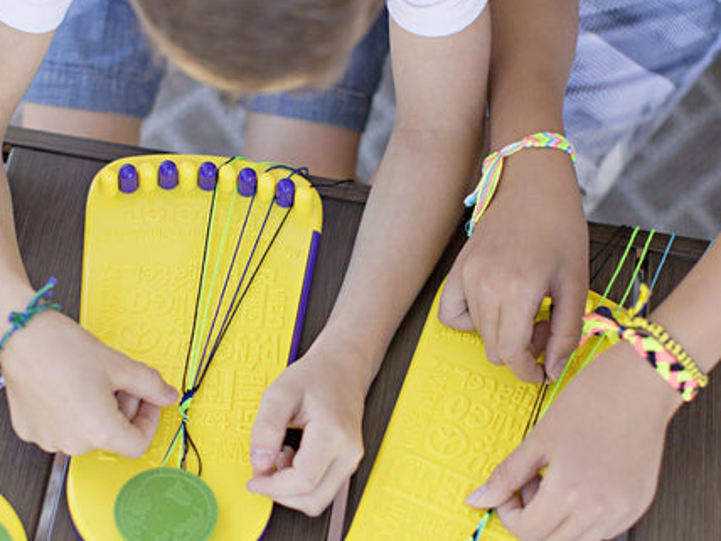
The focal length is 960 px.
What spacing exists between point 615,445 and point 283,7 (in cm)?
40

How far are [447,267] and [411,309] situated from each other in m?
0.05

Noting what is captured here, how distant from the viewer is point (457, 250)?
2.74 feet

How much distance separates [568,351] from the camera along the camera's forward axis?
0.76 m

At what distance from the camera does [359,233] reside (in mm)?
804

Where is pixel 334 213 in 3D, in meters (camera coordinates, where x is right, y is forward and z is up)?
(-0.02, 0.83, 0.05)

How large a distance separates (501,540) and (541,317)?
19 cm

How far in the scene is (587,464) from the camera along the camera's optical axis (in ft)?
2.32

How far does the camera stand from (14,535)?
0.67 m

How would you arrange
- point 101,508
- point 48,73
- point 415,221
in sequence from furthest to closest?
point 48,73 > point 415,221 > point 101,508

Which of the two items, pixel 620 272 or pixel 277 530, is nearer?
pixel 277 530

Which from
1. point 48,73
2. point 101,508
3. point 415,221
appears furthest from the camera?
point 48,73

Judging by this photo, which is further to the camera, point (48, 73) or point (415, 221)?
point (48, 73)

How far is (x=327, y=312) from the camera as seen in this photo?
793 mm

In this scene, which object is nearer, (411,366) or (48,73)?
(411,366)

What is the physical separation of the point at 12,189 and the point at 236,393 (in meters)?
0.27

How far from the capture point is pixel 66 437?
679 millimetres

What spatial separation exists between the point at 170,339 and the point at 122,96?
427 mm

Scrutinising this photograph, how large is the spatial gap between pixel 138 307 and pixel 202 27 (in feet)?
0.92

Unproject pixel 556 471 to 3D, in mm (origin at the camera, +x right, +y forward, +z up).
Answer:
(142, 701, -146)

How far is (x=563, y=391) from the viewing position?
29.2 inches

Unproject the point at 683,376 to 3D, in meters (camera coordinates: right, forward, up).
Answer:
(0.25, 0.75, -0.08)

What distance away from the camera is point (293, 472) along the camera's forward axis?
0.67 m
